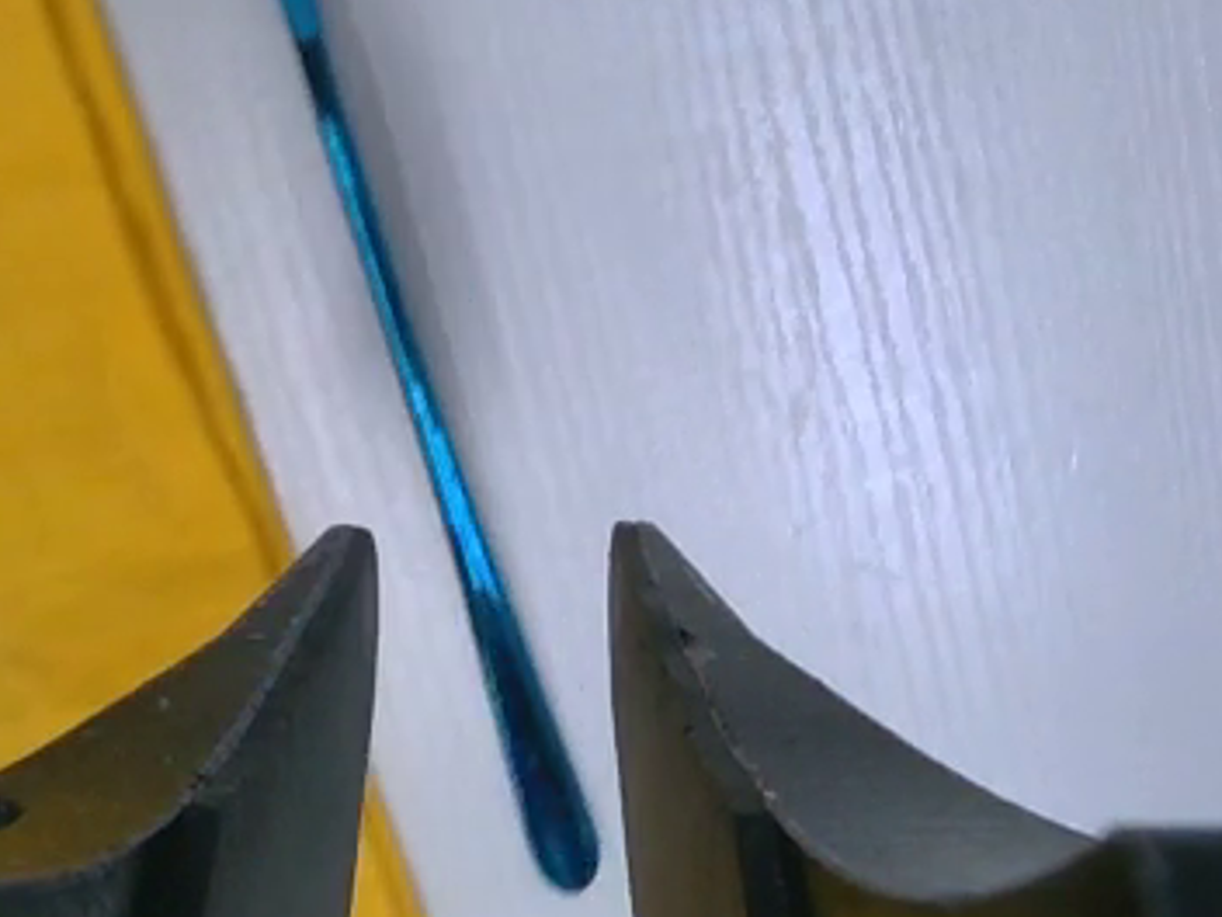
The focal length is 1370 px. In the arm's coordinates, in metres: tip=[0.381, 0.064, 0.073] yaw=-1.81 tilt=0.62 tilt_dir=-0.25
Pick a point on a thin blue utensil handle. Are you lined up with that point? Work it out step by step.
Thin blue utensil handle: at (560, 824)
Where the gripper would land if it went straight down: (492, 406)
Error right in the picture: about 0.012 m
Error up in the picture: about -0.073 m
Picture right, in the arm's axes = (cos(yaw), sin(yaw)) = (cos(-1.81), sin(-1.81)) = (-0.237, -0.972)
Picture up, in the arm's axes = (-sin(yaw), cos(yaw)) = (0.972, -0.237)
Move = error right * picture right + error up * picture up = 0.012 * (-0.237, -0.972) + (-0.073) * (0.972, -0.237) = (-0.074, 0.006) m
Goal = tip + move = (0.381, 0.064) + (-0.074, 0.006) = (0.307, 0.070) m
Length of the move = sqrt((-0.074)^2 + 0.006^2) = 0.074 m
Lined up (within 0.02 m)? 0.074 >= 0.02, so no
